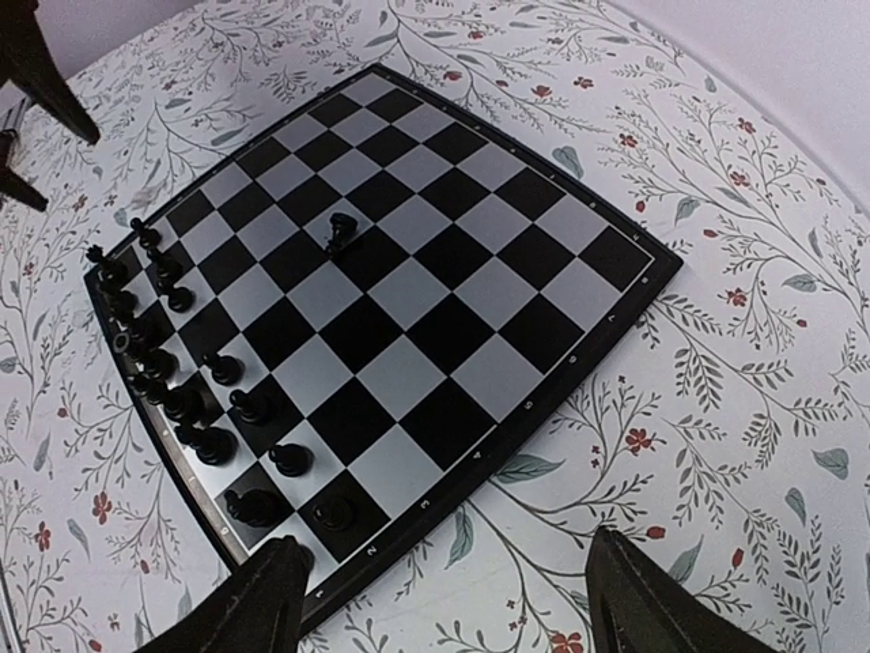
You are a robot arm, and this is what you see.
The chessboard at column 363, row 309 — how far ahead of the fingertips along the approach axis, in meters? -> Estimated 0.154 m.
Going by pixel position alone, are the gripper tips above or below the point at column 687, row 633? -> The gripper tips appear above the point at column 687, row 633 in the image.
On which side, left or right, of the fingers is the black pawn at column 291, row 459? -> Looks like left.
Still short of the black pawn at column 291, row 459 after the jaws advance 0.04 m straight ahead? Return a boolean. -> true
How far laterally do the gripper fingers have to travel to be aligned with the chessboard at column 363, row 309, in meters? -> My estimate is 0.038 m to the left.
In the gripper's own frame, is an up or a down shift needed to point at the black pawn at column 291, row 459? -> Move the gripper down.
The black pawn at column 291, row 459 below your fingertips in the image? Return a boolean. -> False.
